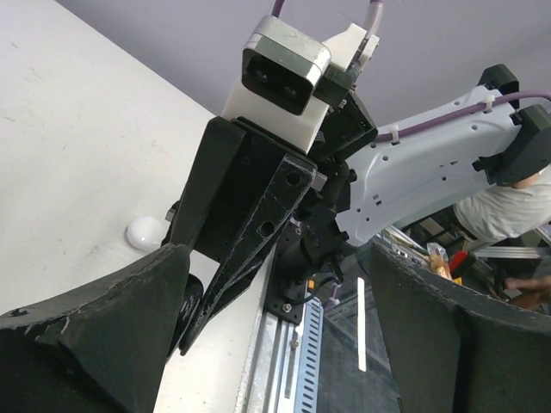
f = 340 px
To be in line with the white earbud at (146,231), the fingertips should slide 0.179 meters to the left.
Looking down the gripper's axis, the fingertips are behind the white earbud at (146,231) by 0.187 meters.
